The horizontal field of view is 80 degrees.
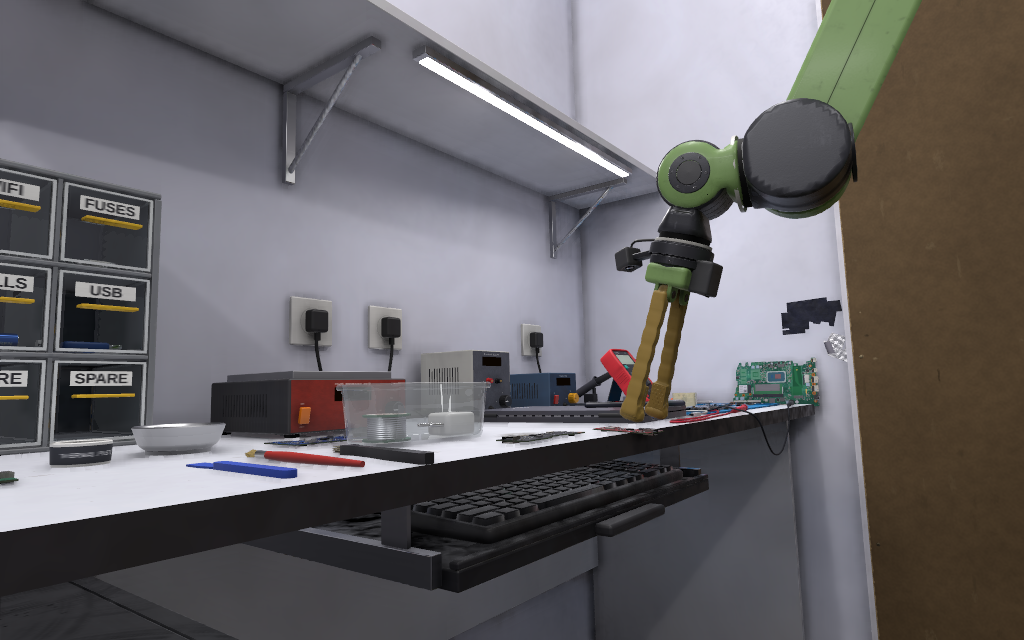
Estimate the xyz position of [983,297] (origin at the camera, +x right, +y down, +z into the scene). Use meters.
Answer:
(0.946, -0.045, 1.221)

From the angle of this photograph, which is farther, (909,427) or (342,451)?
(909,427)

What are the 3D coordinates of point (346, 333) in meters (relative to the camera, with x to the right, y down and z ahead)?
(-0.311, 0.025, 1.142)

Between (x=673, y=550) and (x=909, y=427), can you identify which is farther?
(x=673, y=550)

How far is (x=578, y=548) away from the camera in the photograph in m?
1.65

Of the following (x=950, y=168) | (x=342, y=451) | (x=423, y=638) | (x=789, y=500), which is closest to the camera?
(x=342, y=451)

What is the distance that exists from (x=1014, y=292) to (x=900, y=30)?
87.3 cm

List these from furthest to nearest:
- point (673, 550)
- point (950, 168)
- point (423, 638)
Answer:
1. point (673, 550)
2. point (950, 168)
3. point (423, 638)

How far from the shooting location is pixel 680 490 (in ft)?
2.58

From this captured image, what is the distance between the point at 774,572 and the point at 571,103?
1.43 meters

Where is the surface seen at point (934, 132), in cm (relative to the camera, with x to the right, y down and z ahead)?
(89.7, -39.8, 129.2)

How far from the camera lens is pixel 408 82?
108.4cm

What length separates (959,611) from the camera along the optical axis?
120.7 cm

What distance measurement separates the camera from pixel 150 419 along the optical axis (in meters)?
0.71

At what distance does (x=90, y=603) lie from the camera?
0.55 m

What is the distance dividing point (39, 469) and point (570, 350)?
4.612 feet

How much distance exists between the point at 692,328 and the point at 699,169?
1.06 m

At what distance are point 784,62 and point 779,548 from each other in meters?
1.20

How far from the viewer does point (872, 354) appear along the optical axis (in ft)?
4.37

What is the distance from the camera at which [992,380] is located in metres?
1.20

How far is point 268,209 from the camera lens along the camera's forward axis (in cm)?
103.6

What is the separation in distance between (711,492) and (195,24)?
1464 mm
